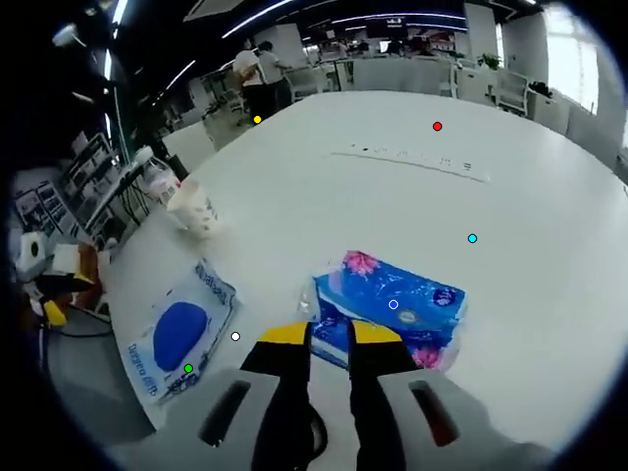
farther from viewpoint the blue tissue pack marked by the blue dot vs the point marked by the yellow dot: point marked by the yellow dot
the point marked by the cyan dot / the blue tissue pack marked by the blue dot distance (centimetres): 14
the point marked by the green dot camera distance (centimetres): 16
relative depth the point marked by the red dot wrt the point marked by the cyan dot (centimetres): 22
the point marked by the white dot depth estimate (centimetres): 19
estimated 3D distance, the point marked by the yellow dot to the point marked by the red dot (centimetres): 269
